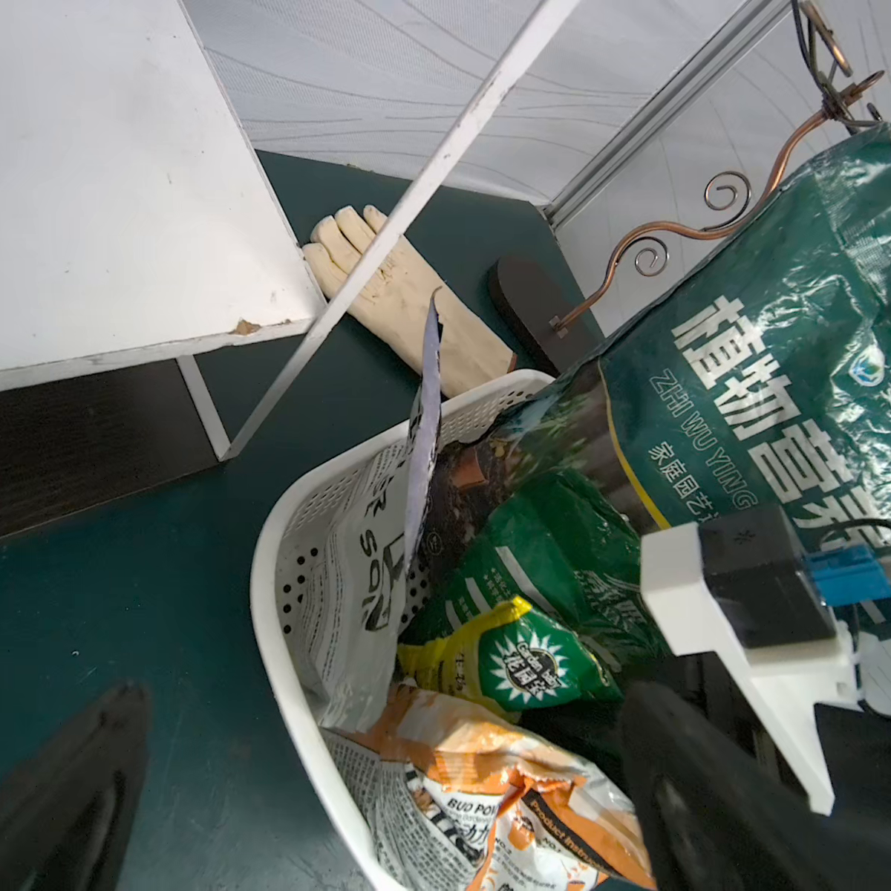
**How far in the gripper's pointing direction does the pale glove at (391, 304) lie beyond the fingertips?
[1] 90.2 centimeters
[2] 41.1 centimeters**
[2] 41.1 centimeters

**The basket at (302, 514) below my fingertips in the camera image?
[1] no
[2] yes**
[1] no

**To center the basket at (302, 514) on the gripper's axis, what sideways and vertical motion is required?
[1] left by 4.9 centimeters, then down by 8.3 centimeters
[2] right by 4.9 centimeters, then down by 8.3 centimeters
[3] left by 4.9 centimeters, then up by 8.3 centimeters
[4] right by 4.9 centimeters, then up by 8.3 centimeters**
[1] left by 4.9 centimeters, then down by 8.3 centimeters

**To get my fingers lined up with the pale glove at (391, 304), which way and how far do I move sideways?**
Right by 0.5 centimeters.

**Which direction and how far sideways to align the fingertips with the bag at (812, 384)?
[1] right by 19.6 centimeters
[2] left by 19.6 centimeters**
[1] right by 19.6 centimeters

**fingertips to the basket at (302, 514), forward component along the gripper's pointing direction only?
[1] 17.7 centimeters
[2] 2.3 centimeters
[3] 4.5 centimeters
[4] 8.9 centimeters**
[1] 17.7 centimeters

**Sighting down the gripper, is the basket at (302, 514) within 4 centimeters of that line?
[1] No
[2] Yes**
[1] No

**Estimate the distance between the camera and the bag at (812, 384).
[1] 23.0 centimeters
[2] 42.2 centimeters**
[1] 23.0 centimeters

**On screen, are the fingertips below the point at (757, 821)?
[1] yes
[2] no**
[2] no

